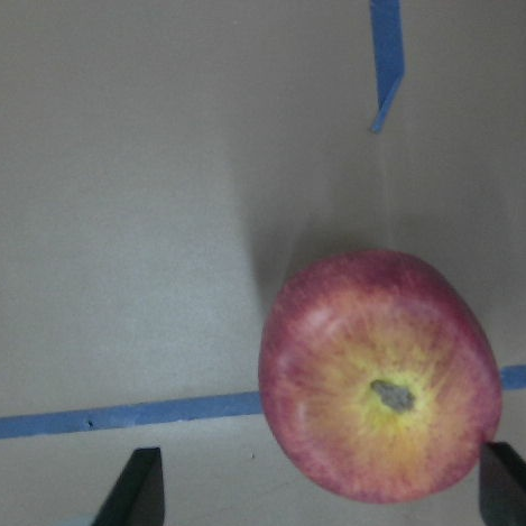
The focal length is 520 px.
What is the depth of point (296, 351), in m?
0.142
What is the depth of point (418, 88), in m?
0.181
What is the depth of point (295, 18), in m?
0.179
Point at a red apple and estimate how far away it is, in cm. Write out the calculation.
Location: (380, 386)
Opposite edges: (264, 414), (487, 340)
Size in pixels = √((487 - 264)² + (414 - 340)²) = 235 px
Physical size ≈ 6.6 cm
Depth = focal length × physical size / size in pixels = 520 × 6.6 / 235 = 14.6 cm
